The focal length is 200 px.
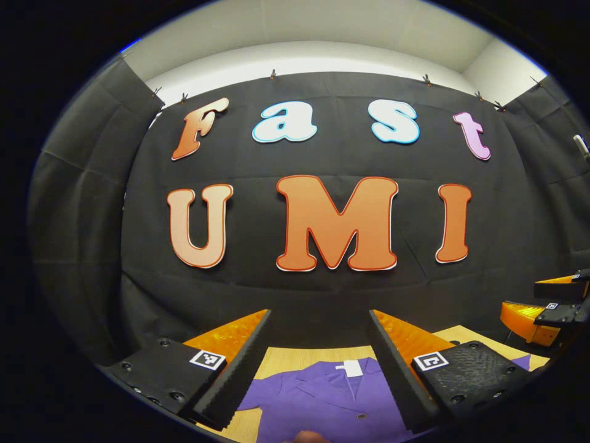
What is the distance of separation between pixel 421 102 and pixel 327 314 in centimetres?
109.6

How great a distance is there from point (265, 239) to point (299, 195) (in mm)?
196

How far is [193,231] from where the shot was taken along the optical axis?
689 millimetres

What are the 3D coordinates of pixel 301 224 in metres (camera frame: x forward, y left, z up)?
(0.602, -0.019, -0.012)

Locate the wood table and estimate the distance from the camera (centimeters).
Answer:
[295, 355], 58.9 centimeters

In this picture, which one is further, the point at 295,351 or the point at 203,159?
the point at 203,159

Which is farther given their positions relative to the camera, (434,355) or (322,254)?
(322,254)

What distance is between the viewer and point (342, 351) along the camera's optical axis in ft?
1.964

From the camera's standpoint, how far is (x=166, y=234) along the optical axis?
0.705 metres

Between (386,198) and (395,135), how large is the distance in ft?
0.968

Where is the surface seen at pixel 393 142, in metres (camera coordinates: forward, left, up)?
(0.592, -0.343, 0.329)

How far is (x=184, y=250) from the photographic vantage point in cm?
68.4

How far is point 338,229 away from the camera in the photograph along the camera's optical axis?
22.93 inches

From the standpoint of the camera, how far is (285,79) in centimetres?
73.6

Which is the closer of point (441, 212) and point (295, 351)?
point (441, 212)

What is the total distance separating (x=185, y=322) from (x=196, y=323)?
7.5 cm

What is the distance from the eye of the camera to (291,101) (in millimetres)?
701

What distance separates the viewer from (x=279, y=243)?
628mm
